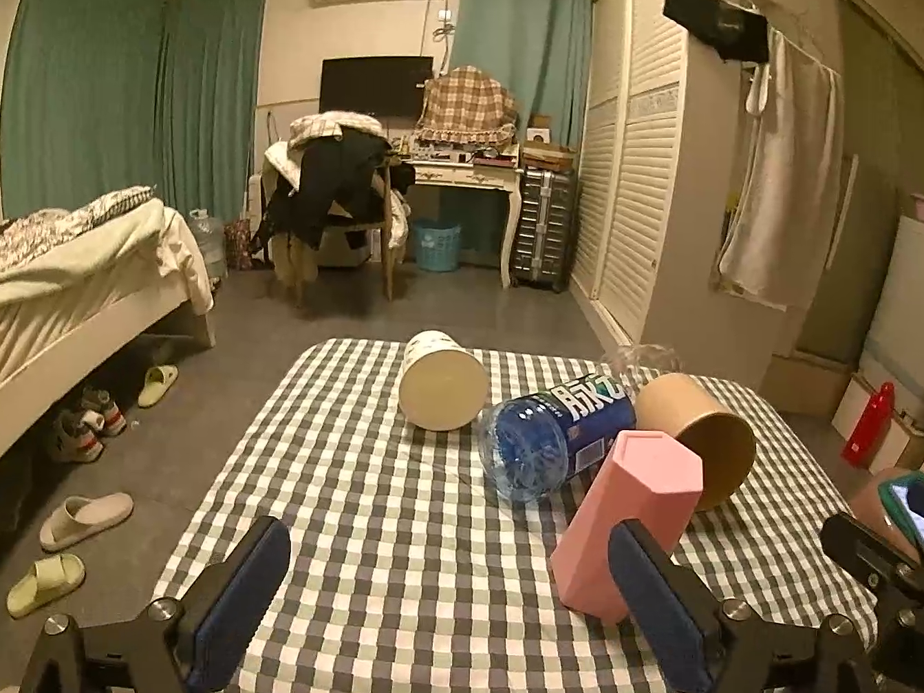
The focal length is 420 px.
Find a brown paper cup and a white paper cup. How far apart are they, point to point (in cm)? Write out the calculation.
Brown paper cup: pixel (704, 435), depth ≈ 31.0 cm
White paper cup: pixel (439, 389), depth ≈ 33.1 cm
Offset across the image ≈ 22.5 cm
Depth offset = 33.1 - 31.0 = 2.1 cm
Straight-line distance = sqrt(offset across the image^2 + depth offset^2) = sqrt(22.5^2 + 2.1^2) = 22.6 cm
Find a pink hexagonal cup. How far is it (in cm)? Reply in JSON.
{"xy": [631, 487], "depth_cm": 17.4}
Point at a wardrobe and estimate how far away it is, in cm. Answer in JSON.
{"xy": [642, 162], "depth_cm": 138.4}
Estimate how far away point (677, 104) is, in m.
0.94
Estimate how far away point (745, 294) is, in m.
1.17
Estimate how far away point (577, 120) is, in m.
2.14
